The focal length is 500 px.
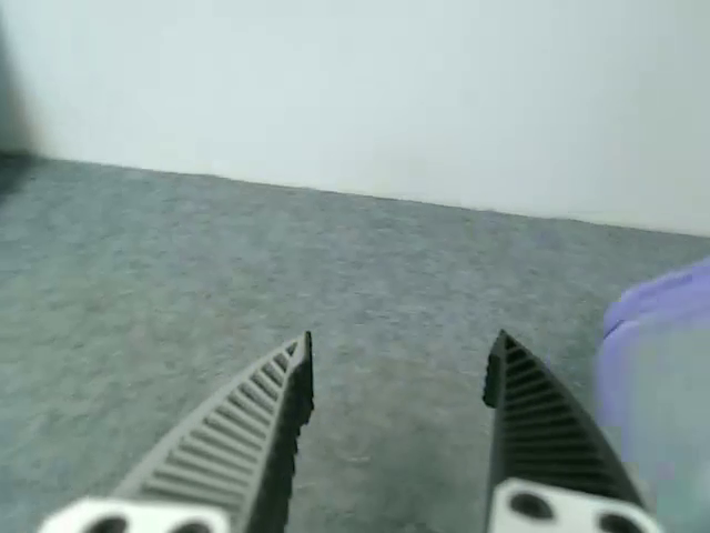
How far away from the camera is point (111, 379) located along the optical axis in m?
0.365

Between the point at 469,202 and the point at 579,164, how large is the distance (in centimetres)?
12.4

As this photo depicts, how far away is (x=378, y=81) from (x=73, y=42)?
0.909 feet

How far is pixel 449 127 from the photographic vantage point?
522 mm

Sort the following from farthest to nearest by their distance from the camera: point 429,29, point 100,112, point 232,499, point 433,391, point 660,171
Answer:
1. point 660,171
2. point 100,112
3. point 429,29
4. point 433,391
5. point 232,499

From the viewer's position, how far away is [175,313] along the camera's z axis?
0.414 m

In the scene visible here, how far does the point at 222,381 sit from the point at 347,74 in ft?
0.992

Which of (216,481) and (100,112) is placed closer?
(216,481)

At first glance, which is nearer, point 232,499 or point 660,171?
point 232,499

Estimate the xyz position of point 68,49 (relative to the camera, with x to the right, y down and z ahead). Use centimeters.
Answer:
(-25.6, -19.5, 45.0)

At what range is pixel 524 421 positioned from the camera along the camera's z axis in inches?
3.73

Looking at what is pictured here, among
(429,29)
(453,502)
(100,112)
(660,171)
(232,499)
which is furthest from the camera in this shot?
(660,171)

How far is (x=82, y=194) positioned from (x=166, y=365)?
0.224 meters

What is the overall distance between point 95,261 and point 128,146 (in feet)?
0.477

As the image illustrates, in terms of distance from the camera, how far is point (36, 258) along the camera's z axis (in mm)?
431

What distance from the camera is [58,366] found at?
365 mm

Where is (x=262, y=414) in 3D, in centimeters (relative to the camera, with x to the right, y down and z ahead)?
(-1.8, 2.9, 9.8)

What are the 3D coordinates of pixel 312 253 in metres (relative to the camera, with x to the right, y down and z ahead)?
(-0.040, -0.013, 0.490)

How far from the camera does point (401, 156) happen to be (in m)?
0.543

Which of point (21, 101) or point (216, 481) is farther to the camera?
point (21, 101)

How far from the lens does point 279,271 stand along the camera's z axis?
466mm

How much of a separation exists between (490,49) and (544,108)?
0.293 feet

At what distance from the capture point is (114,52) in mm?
455
